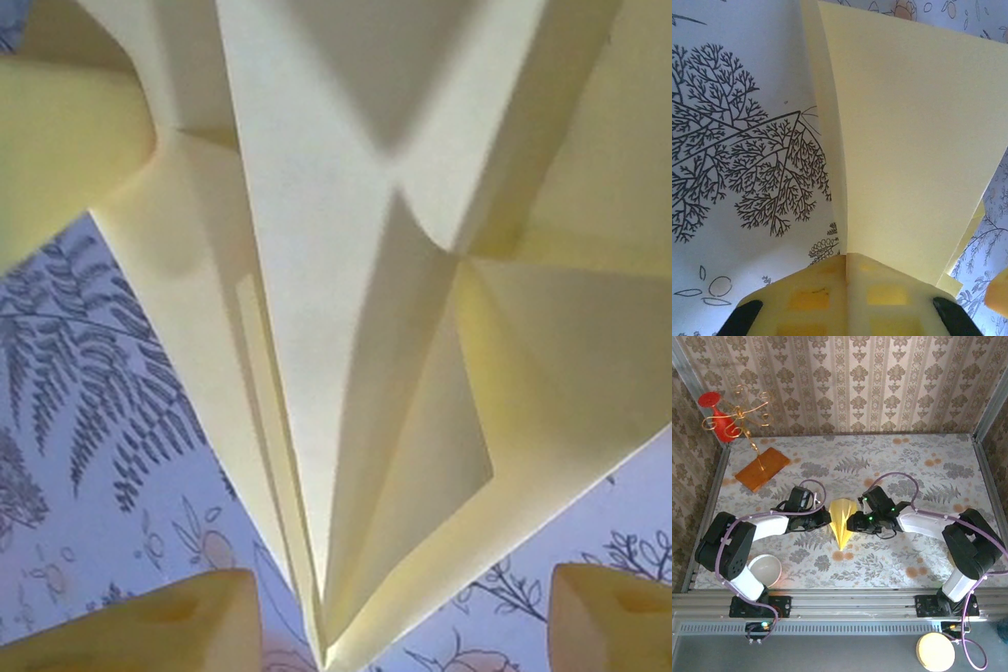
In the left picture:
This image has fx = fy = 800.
To face the paper plane located at (410, 118) head-on, the hand should translate 0.1 centimetres right and 4.8 centimetres up.
The gripper's remaining advance to be level with the paper plane located at (410, 118) is 4.0 centimetres.
